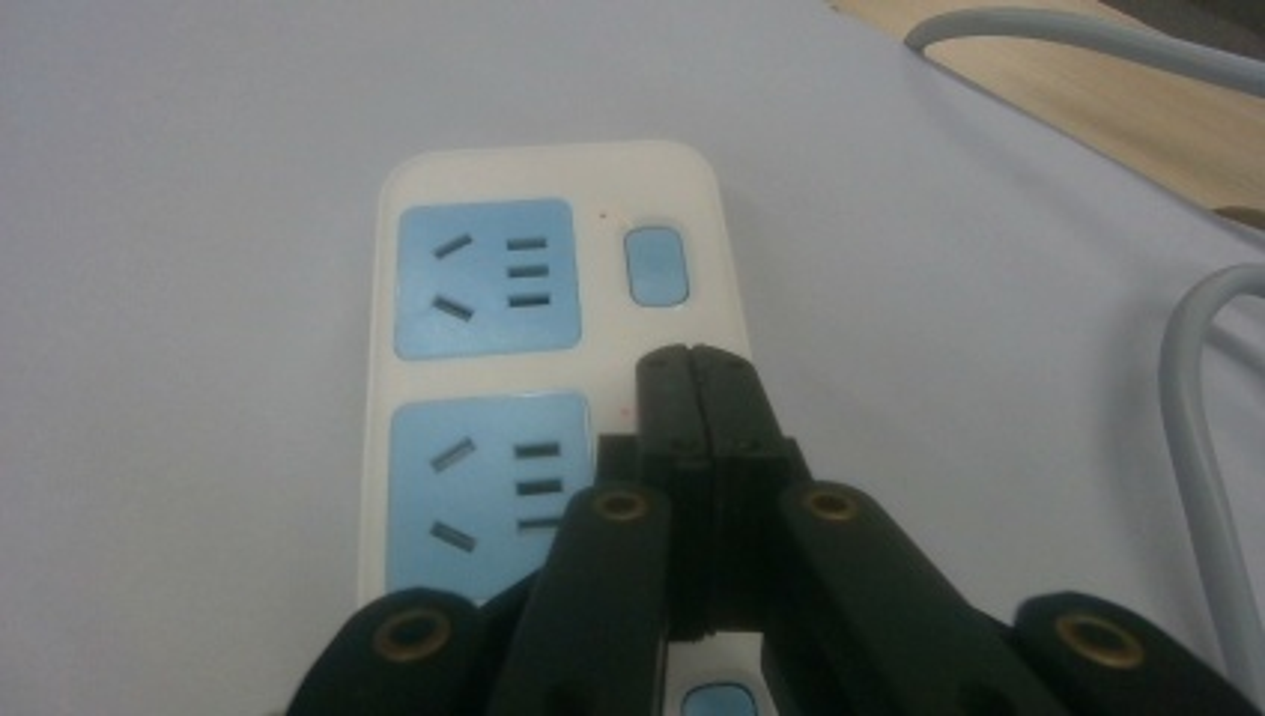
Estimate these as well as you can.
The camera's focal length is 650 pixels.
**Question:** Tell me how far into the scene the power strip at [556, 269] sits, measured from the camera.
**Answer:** About 12.7 centimetres

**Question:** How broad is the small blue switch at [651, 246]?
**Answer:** About 1.1 centimetres

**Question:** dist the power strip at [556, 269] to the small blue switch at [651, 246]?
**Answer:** About 2.0 centimetres

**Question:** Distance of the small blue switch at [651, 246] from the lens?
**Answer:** About 13.0 centimetres

